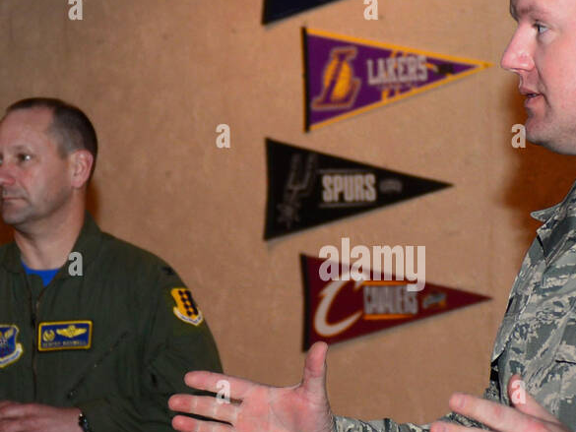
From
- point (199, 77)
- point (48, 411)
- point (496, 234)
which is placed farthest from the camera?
point (199, 77)

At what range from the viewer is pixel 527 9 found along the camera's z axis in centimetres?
203

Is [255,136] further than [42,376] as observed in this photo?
Yes

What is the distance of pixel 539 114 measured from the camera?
2.04 meters

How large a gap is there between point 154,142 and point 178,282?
1906mm

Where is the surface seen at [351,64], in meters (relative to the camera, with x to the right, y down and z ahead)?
(0.22, -0.52, 4.86)

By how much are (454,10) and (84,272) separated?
1693 mm

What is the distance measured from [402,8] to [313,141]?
22.2 inches

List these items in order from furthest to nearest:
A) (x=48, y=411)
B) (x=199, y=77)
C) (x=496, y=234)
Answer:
1. (x=199, y=77)
2. (x=496, y=234)
3. (x=48, y=411)

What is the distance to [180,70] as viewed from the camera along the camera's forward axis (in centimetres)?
534

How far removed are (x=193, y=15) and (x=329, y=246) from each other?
3.48 ft

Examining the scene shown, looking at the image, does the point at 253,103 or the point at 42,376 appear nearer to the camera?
the point at 42,376

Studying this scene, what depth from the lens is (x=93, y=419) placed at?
3.31 metres

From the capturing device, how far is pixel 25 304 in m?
3.52

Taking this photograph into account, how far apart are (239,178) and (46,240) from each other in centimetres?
165

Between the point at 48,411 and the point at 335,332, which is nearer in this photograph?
the point at 48,411

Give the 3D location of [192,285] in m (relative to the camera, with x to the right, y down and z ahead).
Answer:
(-0.36, 0.26, 5.30)

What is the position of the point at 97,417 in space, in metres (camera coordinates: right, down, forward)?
(-0.44, 0.47, 3.30)

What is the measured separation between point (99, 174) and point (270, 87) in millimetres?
895

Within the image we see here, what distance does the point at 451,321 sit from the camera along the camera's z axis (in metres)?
4.58

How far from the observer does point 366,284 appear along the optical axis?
4804 millimetres

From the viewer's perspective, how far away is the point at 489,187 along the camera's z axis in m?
4.51

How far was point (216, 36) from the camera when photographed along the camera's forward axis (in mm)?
5245
